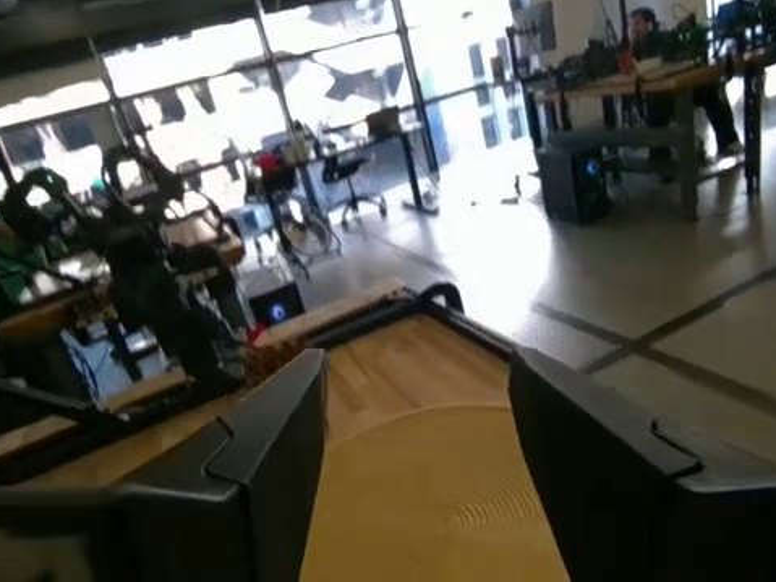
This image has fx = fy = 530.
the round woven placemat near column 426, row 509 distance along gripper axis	295 mm
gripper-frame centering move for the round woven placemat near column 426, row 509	32 mm right, then 315 mm down
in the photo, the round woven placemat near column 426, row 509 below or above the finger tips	below
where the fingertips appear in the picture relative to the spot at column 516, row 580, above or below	above
